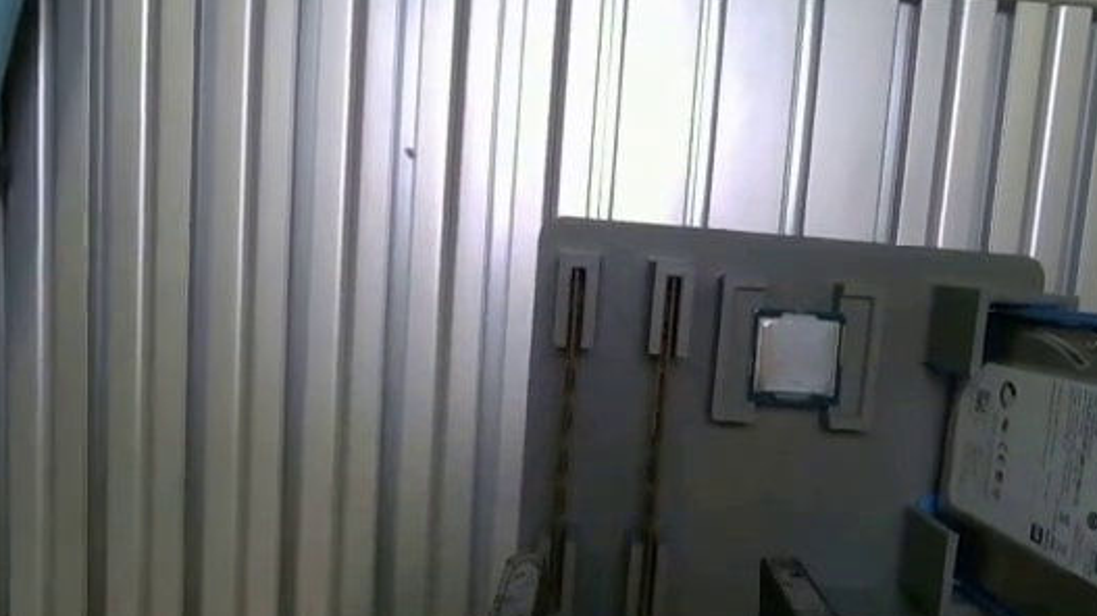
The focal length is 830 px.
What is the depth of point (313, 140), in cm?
32.5
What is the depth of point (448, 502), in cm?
34.3
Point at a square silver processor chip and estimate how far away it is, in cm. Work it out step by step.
Position in the image: (794, 340)
Edges: (794, 403), (799, 312)
Apparent size = sqrt((799 - 794)**2 + (403 - 312)**2) = 91 px
True size ~ 3.6 cm
Distance from the camera = focal length * true size / apparent size = 830 * 3.6 / 91 = 32.8 cm
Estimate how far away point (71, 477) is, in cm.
33.8
